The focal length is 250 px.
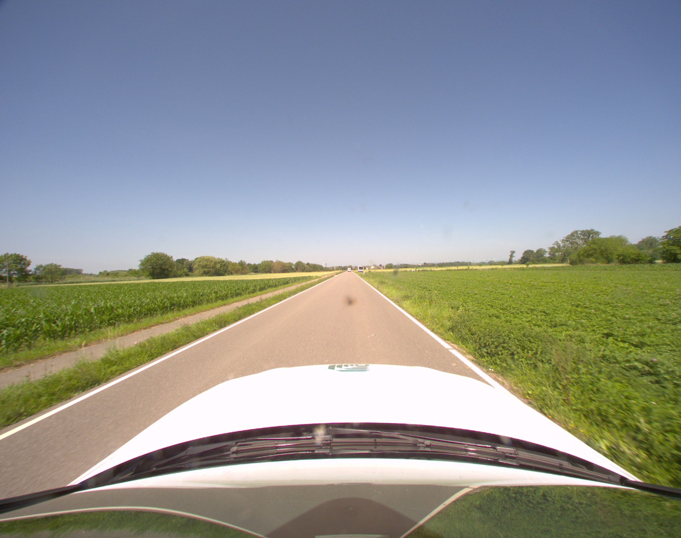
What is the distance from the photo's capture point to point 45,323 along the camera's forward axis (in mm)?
7685

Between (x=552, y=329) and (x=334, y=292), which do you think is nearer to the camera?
(x=552, y=329)

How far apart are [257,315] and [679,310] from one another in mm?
14219

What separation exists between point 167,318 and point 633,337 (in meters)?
15.1

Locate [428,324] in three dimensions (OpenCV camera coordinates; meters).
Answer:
(2.20, 1.48, 6.71)

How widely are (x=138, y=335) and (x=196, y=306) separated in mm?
6704

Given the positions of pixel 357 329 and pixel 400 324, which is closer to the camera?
pixel 357 329

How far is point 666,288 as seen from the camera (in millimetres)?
16495

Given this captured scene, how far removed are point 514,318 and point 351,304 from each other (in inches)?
230

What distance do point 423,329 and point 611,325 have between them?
195 inches

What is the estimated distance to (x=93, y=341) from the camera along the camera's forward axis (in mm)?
7909

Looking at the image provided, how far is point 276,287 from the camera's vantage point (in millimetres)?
31694

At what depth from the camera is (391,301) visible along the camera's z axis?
39.0 feet

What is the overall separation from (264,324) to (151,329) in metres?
5.37

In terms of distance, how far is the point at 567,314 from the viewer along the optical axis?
804 cm

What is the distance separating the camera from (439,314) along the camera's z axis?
7294mm

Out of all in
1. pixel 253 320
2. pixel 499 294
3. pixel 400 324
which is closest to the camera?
pixel 400 324

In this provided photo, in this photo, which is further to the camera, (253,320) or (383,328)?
(253,320)

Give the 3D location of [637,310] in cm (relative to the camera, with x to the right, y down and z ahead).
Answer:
(987, 143, 861)

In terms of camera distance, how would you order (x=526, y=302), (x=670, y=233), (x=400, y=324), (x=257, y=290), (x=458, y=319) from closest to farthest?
(x=458, y=319) < (x=400, y=324) < (x=526, y=302) < (x=257, y=290) < (x=670, y=233)

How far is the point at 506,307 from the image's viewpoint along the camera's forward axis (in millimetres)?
9638

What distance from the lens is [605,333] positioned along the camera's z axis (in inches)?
234

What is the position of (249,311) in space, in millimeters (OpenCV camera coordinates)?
(-3782, 1740, 10097)
